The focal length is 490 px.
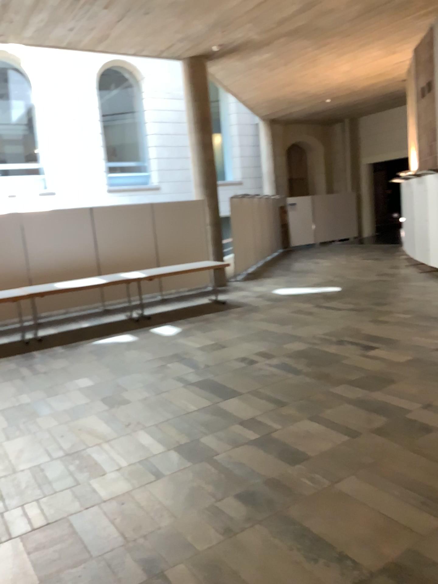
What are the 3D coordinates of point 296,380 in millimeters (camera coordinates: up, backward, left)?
(-872, -4484, -719)

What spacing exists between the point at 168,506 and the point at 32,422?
1885 mm

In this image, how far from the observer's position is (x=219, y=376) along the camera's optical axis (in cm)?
484

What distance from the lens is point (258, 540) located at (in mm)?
2352

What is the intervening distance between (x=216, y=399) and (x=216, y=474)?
4.17ft

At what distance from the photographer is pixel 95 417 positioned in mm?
4062

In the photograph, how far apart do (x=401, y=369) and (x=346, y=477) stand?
75.9 inches

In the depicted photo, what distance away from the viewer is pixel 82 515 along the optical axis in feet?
8.88

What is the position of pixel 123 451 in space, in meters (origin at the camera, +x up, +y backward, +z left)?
(-1.16, -3.41, 0.66)

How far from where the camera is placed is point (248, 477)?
2922mm

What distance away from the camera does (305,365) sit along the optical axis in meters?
4.89

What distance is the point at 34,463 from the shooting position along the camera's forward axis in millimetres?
3381

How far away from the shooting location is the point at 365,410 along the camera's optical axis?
3697mm

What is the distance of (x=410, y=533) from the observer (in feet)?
7.53

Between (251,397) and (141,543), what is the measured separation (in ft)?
6.32

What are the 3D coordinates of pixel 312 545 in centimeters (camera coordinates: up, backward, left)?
(-121, -228, -44)
